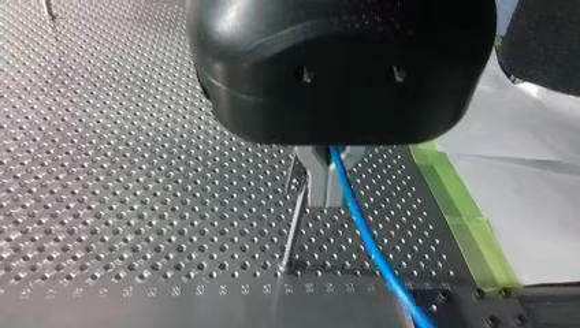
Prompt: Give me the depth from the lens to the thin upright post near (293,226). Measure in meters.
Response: 0.361 m

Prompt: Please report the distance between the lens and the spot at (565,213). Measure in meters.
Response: 0.528 m

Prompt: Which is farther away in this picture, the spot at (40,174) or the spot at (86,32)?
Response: The spot at (86,32)

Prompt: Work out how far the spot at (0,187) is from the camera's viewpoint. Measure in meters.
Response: 0.416 m

